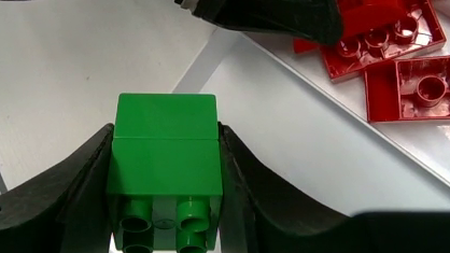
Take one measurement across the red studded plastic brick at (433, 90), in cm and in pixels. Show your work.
Physical span ≈ 3.1 cm
Opposite edges: (432, 57), (435, 119)
Apparent span = √((435 - 432)² + (119 - 57)²) = 62 px
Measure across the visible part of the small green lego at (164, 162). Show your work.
Physical span ≈ 4.8 cm
Opposite edges: (164, 95), (164, 250)
Apparent span = 250 - 95 = 155 px
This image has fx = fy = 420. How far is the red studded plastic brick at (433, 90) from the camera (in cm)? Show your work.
Distance from the camera = focal length × physical span / apparent span = 420 × 3.1 / 62 = 21.0 cm
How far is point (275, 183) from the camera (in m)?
0.093
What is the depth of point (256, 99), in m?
0.291
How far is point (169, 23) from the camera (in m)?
0.335
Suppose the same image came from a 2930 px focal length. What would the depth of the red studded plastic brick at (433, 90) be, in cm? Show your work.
Distance from the camera = focal length × physical span / apparent span = 2930 × 3.1 / 62 = 146.5 cm
